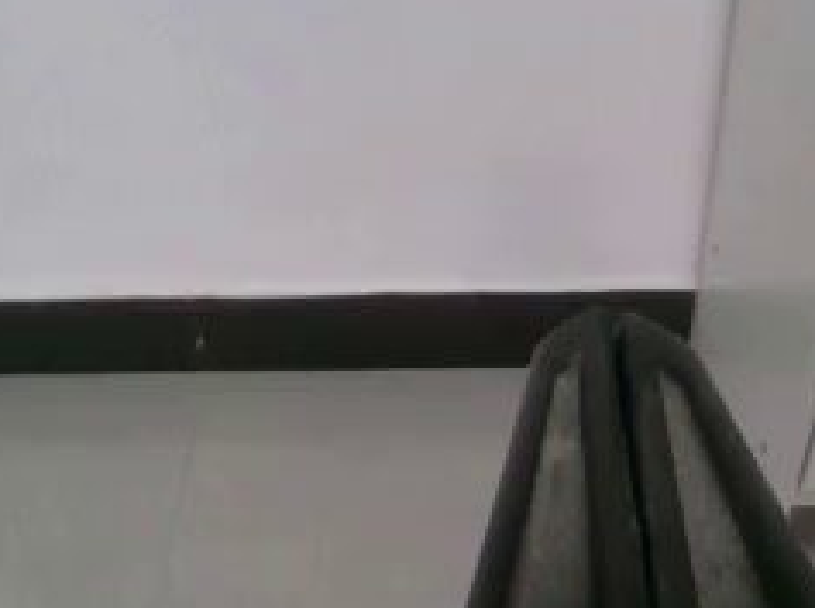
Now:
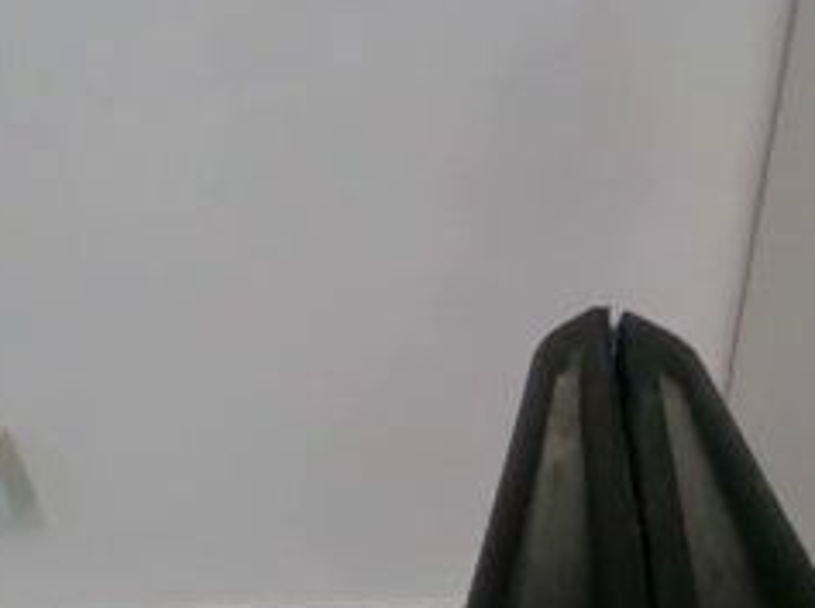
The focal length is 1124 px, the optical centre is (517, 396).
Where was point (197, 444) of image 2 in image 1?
[114, 31]
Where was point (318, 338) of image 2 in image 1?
out of view
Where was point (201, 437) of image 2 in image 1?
[118, 19]
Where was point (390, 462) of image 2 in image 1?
[342, 62]
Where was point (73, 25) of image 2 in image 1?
out of view
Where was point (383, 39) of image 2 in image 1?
out of view
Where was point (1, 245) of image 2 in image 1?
out of view
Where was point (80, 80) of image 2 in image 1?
out of view
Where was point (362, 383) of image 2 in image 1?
out of view
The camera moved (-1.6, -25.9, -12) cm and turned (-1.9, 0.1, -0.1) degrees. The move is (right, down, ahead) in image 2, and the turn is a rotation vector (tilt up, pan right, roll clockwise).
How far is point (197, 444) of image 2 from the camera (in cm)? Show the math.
In image 1: (114, 31)
Lens distortion: small
Without the rotation = (114, 31) rotated by (1.9, -0.1, 0.1) degrees = (108, -12)
Parallax in y = -12 − 444 = -456 px
Pixels from centre = -12 − 396 = -408 px
Depth = (focal length × move down − pixels from centre × move ahead) ÷ parallax = (1124 × (-25.9) − (-408) × (-12)) ÷ (-456) = (-29111.6 − 4896) ÷ (-456) = -34007.6 ÷ (-456) = 74.6 cm
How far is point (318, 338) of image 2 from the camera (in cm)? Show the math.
In image 1: out of view, so can't triangulate
Depth ≈ 68.5 cm
